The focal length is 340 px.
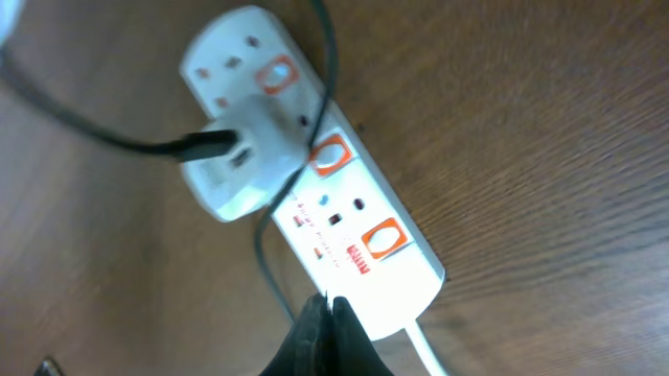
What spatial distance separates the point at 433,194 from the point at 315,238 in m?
0.077

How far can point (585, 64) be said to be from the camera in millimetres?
165

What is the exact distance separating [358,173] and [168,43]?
197mm

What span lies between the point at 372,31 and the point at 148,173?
22.9 centimetres

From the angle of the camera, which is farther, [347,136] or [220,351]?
[220,351]

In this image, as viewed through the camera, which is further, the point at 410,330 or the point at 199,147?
the point at 410,330

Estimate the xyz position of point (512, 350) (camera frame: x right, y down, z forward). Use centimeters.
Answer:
(10.8, 9.7, 20.0)

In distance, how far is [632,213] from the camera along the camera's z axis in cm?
16.7

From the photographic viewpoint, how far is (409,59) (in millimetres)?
198

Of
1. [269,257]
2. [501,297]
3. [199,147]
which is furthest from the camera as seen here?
[269,257]

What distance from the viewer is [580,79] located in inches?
6.55

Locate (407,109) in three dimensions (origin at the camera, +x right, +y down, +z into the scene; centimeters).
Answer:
(4.5, -4.6, 20.3)

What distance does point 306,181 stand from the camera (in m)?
0.204

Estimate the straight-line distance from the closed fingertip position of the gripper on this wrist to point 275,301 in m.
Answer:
0.186

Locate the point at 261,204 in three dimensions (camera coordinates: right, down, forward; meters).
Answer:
(-0.042, 0.011, 0.207)

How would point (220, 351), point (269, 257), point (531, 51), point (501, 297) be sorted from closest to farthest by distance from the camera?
point (531, 51)
point (501, 297)
point (269, 257)
point (220, 351)

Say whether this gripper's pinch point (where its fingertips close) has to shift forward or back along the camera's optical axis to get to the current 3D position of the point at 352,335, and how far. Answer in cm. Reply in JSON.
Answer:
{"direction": "back", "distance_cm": 2.7}

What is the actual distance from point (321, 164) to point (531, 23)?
0.432 feet

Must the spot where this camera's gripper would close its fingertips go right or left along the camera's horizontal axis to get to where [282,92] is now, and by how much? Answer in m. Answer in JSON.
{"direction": "left", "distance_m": 0.029}

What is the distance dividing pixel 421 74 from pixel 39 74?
1.279ft

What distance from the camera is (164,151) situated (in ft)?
0.474

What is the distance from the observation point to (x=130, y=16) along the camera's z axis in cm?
28.3

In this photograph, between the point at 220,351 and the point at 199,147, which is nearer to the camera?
the point at 199,147

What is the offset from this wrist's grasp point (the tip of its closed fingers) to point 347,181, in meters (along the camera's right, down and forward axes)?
(0.009, -0.038, 0.101)

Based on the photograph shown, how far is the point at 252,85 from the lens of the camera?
209mm

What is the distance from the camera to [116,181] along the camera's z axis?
32.5 centimetres

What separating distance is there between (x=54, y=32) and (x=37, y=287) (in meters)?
0.310
